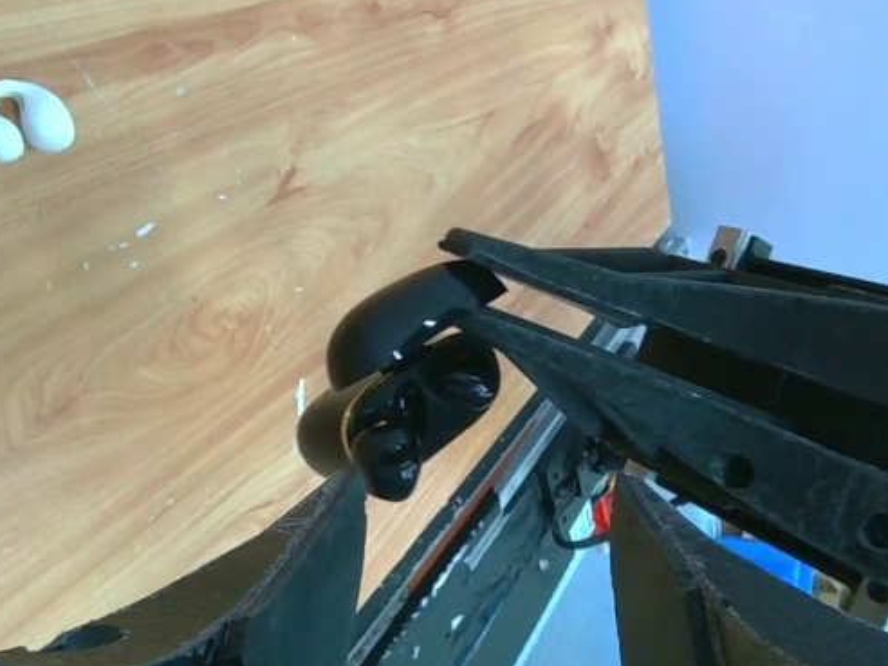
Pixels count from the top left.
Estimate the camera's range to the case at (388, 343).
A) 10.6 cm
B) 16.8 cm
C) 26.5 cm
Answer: B
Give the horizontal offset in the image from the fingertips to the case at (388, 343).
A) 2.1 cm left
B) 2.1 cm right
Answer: A
